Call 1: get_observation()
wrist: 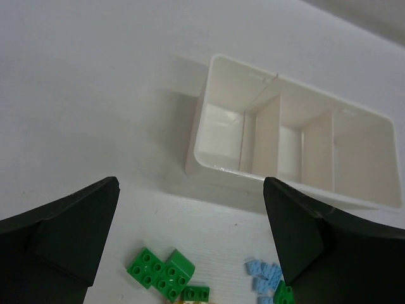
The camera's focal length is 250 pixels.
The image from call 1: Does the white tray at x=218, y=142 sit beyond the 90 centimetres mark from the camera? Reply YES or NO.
NO

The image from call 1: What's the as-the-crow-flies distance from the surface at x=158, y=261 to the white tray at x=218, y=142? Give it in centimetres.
17.7 centimetres

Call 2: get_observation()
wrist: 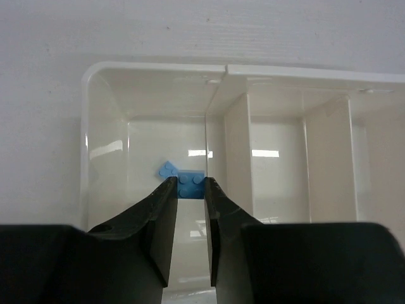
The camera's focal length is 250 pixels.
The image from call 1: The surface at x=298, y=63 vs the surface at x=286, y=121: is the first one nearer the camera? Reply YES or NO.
NO

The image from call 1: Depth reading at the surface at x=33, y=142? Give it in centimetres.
28.7 centimetres

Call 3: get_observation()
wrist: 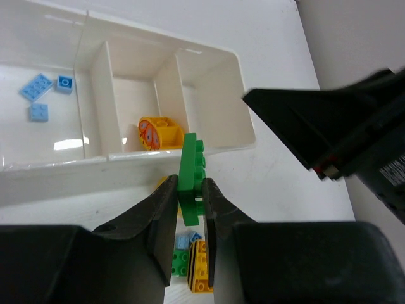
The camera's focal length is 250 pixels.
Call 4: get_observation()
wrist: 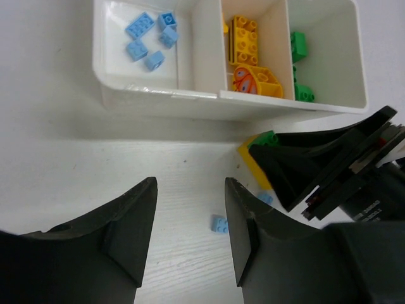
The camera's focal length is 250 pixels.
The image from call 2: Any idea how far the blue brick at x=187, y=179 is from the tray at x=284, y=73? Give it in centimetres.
9.6 centimetres

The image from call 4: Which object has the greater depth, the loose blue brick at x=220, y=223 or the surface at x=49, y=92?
the loose blue brick at x=220, y=223

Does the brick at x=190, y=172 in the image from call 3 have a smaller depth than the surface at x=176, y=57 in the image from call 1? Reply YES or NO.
YES

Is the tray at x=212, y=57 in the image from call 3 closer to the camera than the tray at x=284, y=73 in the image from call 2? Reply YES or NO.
NO

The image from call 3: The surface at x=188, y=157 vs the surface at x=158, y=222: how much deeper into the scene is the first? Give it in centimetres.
8.1 centimetres

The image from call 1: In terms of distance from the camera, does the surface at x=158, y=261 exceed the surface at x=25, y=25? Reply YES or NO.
NO

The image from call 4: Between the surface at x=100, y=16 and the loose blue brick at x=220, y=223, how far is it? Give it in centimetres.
22.0 centimetres

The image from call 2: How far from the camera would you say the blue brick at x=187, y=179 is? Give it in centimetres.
14.7 centimetres

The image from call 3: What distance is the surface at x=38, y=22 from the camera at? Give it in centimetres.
22.0 centimetres

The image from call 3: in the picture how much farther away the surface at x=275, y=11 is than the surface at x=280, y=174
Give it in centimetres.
13.6 centimetres

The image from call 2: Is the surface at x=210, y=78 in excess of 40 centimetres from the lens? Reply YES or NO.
NO

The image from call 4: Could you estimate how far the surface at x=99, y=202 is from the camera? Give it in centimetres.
23.2 centimetres

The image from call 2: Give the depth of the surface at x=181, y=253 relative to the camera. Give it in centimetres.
23.5 centimetres

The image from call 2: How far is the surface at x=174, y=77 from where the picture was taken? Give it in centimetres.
16.4 centimetres

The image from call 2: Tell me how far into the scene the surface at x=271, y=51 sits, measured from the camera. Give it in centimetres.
27.0 centimetres

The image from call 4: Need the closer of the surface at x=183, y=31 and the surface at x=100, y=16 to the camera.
the surface at x=100, y=16

